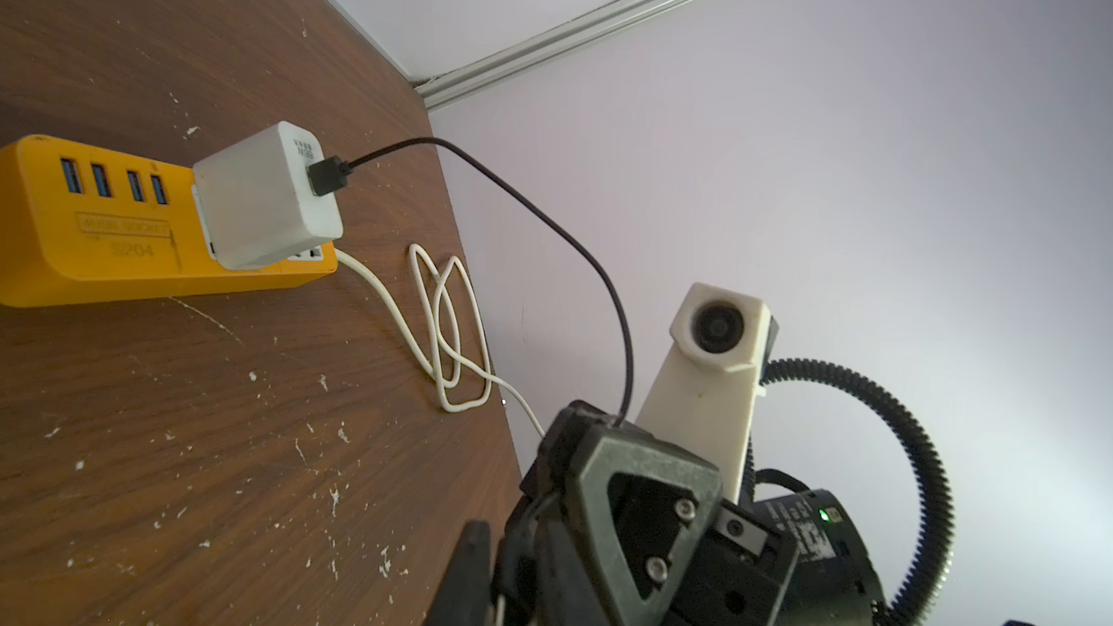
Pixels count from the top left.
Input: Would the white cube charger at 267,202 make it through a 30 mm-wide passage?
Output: nope
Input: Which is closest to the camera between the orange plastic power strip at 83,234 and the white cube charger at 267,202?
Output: the orange plastic power strip
